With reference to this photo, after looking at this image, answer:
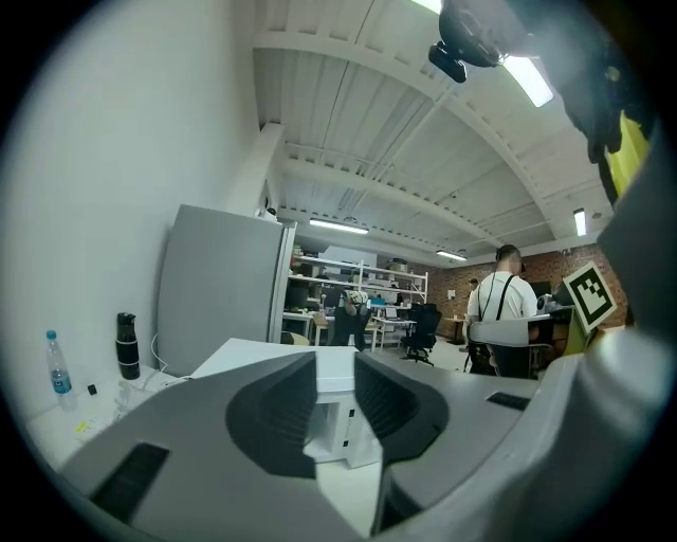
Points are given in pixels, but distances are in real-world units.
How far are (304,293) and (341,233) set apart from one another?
77.45 inches

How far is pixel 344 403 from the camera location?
0.907 feet

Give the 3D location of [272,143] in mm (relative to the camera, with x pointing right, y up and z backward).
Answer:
(-682, 1299, -1303)

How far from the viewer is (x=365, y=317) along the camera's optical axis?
7.047 feet

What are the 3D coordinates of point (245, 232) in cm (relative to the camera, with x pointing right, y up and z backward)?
(-39.7, 16.4, -61.3)

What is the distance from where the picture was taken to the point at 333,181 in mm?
2140

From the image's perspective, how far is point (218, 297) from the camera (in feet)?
1.806

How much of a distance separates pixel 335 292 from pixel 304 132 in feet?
8.184

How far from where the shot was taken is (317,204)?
3196 mm

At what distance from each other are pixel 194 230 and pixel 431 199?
3153 mm

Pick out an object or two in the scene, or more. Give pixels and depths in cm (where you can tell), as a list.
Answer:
- bottle (58, 365)
- flask (128, 346)
- cabinet (217, 287): 55.2 cm
- microwave (335, 425)

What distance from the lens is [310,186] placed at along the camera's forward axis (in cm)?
261.1

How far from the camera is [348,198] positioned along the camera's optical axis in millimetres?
2856

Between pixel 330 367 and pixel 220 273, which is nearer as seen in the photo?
pixel 330 367

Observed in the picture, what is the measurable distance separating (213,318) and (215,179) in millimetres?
914

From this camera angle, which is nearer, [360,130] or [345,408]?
[345,408]

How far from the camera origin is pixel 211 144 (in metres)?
0.644

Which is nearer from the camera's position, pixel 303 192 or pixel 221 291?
pixel 221 291
